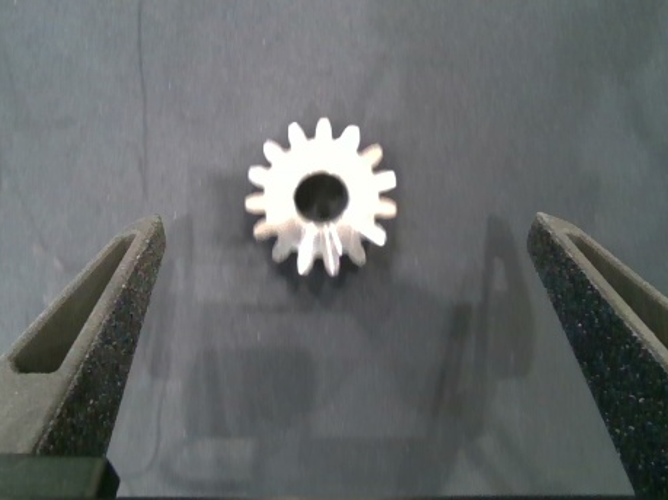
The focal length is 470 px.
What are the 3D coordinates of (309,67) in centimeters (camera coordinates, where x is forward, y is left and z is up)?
(14.9, 0.8, 5.8)

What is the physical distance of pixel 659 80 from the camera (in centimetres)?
15.5

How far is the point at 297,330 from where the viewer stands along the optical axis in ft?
0.535

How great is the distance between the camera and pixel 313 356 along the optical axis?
0.165 metres

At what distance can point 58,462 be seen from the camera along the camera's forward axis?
0.060 meters

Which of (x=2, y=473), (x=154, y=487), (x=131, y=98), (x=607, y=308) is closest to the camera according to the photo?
(x=2, y=473)

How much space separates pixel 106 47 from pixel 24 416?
4.83 inches

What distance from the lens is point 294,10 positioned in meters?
0.147

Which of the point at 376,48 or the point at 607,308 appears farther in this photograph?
the point at 376,48

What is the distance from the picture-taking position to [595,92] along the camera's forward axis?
0.155 metres

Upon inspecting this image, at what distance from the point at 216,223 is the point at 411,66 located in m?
0.081

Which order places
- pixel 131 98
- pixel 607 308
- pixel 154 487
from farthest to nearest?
pixel 154 487, pixel 131 98, pixel 607 308

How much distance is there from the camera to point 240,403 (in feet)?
0.545

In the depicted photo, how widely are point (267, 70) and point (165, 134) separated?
3.9 cm

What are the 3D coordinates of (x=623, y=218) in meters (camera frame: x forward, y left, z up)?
(0.162, -0.095, 0.010)

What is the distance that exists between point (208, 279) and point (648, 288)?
122 mm

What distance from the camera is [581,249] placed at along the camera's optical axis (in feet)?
0.365

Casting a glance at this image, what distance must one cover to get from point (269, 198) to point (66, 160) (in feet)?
0.243

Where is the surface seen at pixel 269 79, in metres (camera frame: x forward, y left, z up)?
(0.149, 0.021, 0.054)

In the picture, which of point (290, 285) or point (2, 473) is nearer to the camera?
point (2, 473)

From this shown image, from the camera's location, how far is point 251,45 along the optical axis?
0.148 meters

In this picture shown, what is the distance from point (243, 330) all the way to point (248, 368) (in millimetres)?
14
